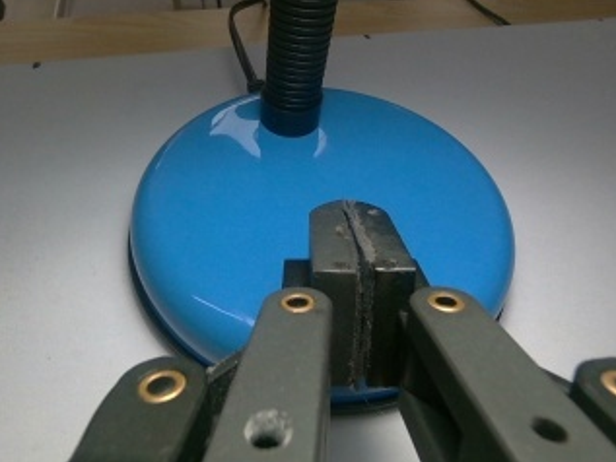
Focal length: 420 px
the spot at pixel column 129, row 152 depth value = 7.5 inches.
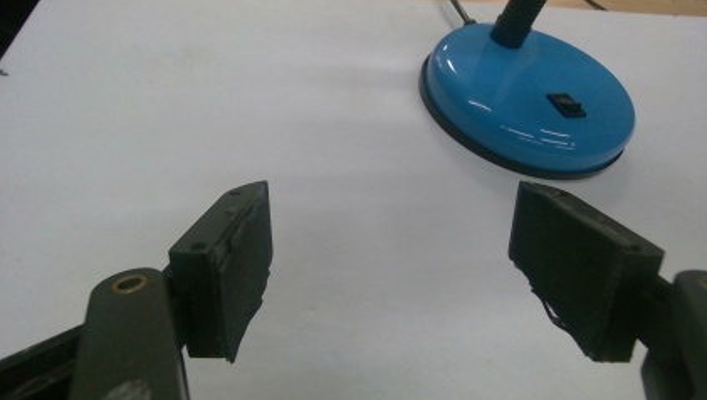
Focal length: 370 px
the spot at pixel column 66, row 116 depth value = 7.3 inches.
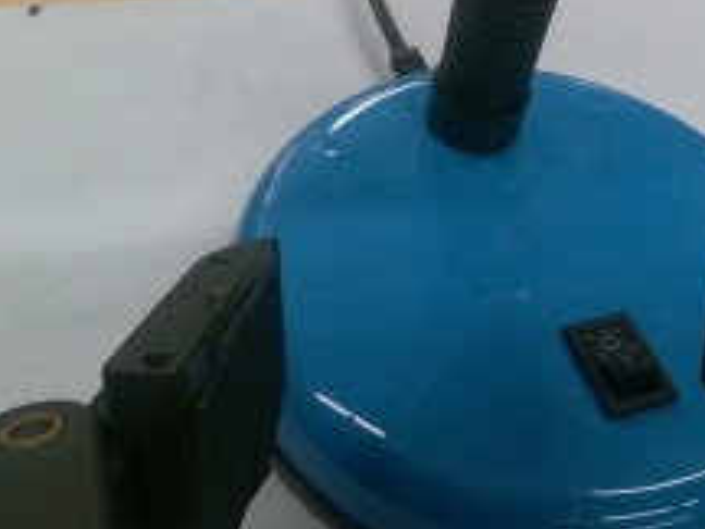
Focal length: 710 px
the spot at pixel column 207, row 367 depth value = 2.9 inches.
